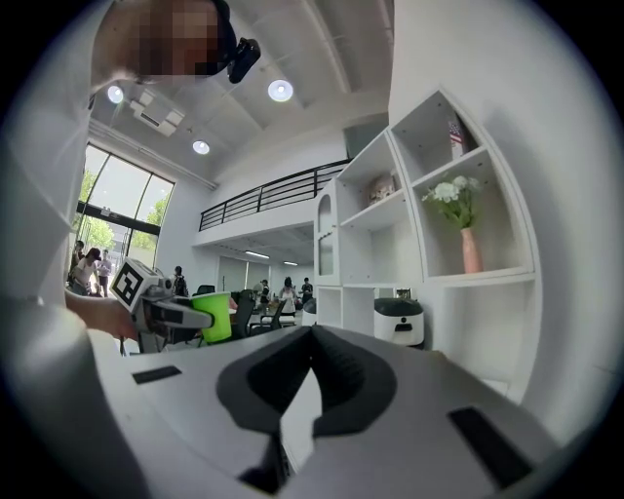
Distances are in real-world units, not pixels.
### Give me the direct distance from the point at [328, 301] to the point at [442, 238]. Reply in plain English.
Around 0.754m, point to point.

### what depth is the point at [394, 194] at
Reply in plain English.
The camera is 0.478m from the point at [394, 194].

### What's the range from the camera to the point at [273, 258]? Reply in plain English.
Its depth is about 6.144m.

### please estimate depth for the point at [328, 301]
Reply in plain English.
Estimated at 0.954m.

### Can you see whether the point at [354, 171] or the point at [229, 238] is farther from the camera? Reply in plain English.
The point at [229, 238] is further.

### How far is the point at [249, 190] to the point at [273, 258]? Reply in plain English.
3.117m or so.

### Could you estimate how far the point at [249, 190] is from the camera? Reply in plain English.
It's roughly 3.821m from the lens.

